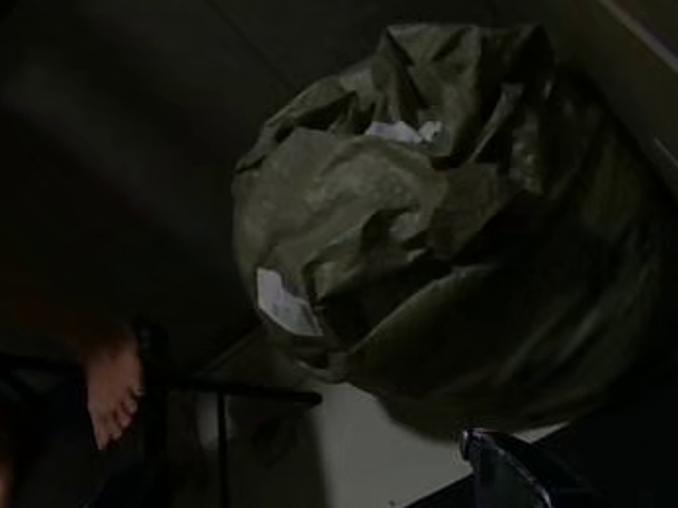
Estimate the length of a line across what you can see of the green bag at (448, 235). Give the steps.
Actual span ≈ 56.6 cm
Endpoints: (331, 75), (579, 412)
Span in pixels = √((579 − 331)² + (412 − 75)²) = 418 px
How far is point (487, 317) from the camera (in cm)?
93.4
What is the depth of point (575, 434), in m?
1.016
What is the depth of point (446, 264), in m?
0.890
